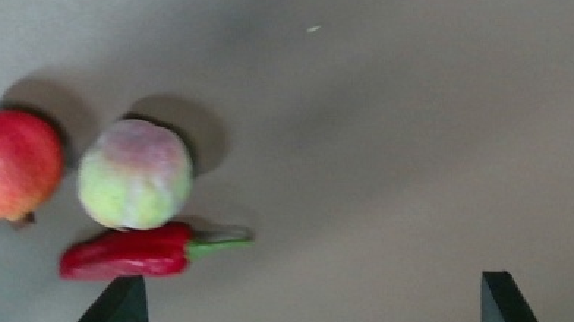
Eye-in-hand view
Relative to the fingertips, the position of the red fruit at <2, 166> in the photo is higher.
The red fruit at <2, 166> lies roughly 317 millimeters from the fingertips.
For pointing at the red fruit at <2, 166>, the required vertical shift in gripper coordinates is down.
